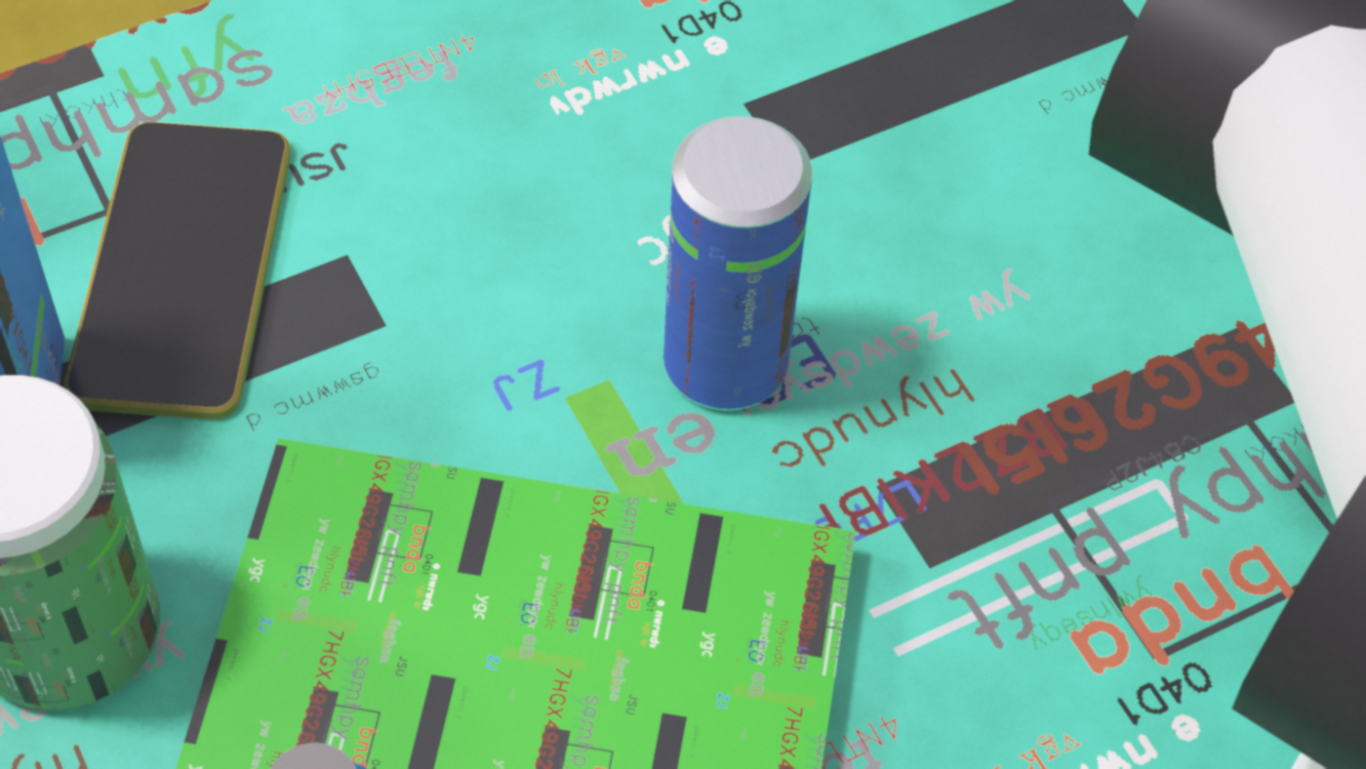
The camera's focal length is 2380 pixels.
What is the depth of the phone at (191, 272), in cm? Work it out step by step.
Real size ≈ 7.4 cm
Edge pixels: (97, 253), (263, 287)
Size in pixels = √((263 - 97)² + (287 - 253)²) = 169 px
Distance = focal length × real size / size in pixels = 2380 × 7.4 / 169 = 104.2 cm
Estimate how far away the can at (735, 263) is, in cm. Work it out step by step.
Real size ≈ 5.2 cm
Edge pixels: (668, 259), (800, 267)
Size in pixels = √((800 - 668)² + (267 - 259)²) = 132 px
Distance = focal length × real size / size in pixels = 2380 × 5.2 / 132 = 93.8 cm
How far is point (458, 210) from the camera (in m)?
1.049
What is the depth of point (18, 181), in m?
1.050
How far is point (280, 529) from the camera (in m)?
0.938
